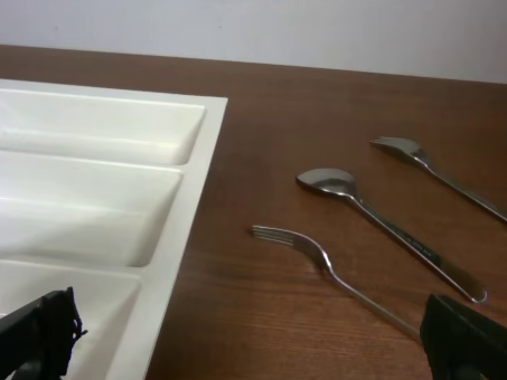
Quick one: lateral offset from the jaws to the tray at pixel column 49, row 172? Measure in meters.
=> Left: 0.169 meters.
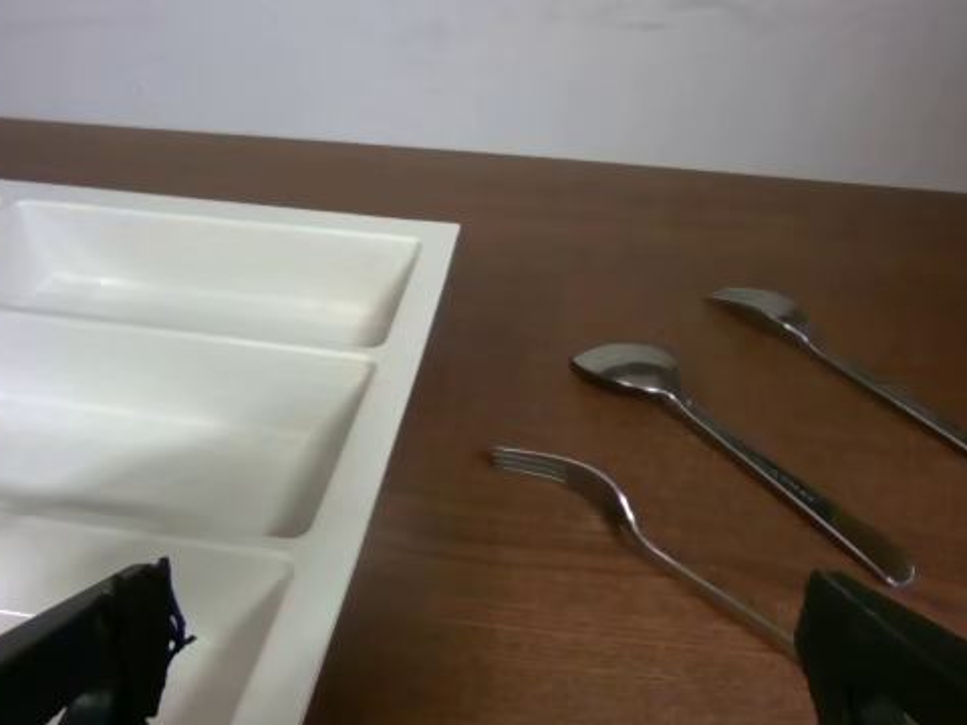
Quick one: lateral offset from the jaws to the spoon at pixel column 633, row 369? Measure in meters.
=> Right: 0.080 meters.
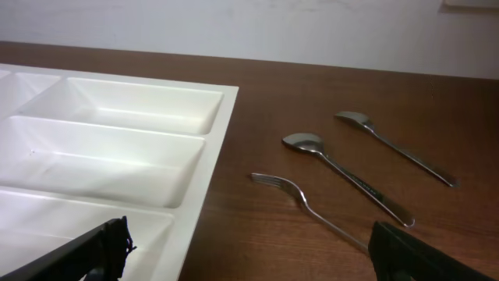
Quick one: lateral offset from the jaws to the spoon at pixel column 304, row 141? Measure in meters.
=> Right: 0.079 meters.
